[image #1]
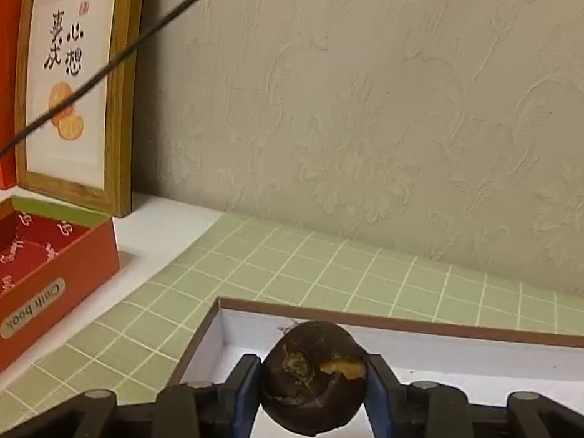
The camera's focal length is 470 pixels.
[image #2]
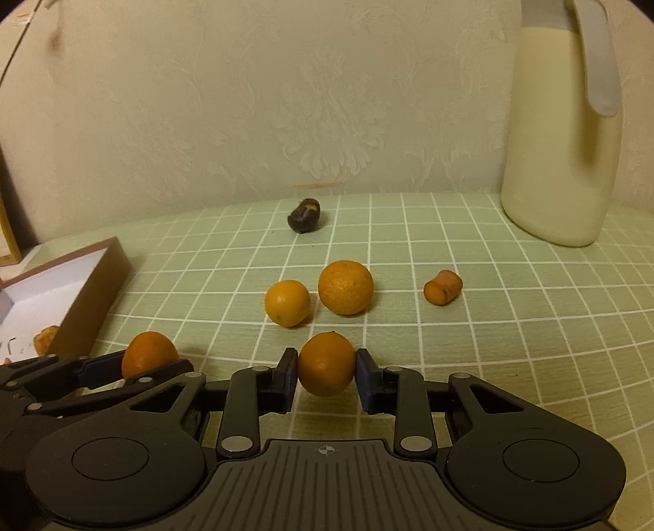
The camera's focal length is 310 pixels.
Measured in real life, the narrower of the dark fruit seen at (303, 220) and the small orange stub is the small orange stub.
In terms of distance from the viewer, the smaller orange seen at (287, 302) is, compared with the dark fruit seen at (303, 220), closer.
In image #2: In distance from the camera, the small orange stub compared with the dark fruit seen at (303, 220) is closer.
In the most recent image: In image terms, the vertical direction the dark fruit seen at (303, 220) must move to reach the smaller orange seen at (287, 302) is down.
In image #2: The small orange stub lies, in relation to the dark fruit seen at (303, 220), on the right side of it in the image.
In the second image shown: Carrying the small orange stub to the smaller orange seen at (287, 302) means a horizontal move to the left in the frame.
